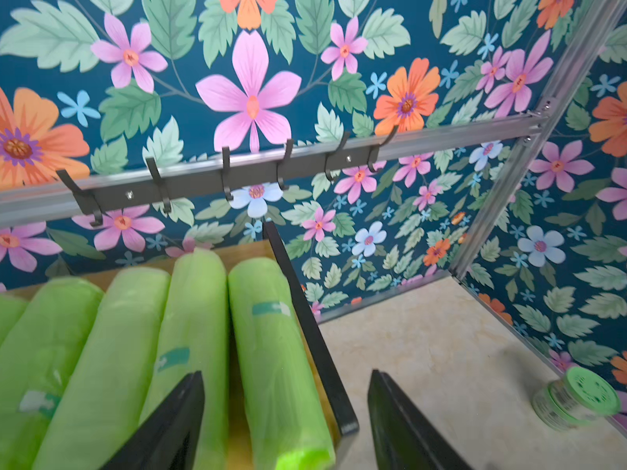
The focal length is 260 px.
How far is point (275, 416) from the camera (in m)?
0.138
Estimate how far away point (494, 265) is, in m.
0.718
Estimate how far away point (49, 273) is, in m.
0.363
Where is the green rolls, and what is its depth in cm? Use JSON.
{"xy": [131, 345], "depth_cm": 16.5}
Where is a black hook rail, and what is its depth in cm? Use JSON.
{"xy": [211, 179], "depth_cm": 33.1}
